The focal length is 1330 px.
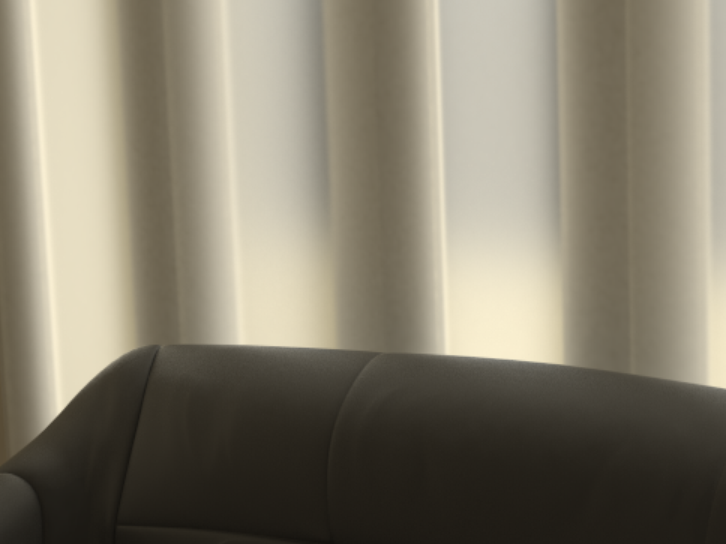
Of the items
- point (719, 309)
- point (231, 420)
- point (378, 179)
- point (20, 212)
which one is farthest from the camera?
point (20, 212)

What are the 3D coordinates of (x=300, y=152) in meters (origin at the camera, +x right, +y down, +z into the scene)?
(-0.13, -0.25, 2.82)

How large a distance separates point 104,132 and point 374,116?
2.42ft

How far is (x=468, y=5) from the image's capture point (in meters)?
2.54

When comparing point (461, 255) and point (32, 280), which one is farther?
point (32, 280)

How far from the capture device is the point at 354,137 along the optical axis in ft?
9.00

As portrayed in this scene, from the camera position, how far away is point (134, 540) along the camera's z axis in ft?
8.73

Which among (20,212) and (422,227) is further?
(20,212)

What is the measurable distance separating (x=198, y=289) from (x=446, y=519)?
990 mm

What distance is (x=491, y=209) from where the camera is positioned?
2.60 meters

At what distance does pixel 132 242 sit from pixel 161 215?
11cm

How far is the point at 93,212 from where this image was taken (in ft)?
10.4

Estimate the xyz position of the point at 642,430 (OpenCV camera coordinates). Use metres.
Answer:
(0.45, 0.26, 2.16)

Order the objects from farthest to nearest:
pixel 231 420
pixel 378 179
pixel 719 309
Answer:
1. pixel 378 179
2. pixel 231 420
3. pixel 719 309

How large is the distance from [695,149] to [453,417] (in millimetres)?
645

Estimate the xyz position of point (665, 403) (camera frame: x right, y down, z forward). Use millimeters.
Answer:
(499, 218, 2189)

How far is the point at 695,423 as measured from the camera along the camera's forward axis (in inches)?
84.1

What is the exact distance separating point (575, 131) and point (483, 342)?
0.48m

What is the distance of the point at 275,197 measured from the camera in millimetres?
2882

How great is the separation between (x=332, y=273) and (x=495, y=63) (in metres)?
0.60

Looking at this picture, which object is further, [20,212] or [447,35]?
[20,212]

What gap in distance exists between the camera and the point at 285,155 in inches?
112

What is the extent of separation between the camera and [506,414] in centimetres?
228
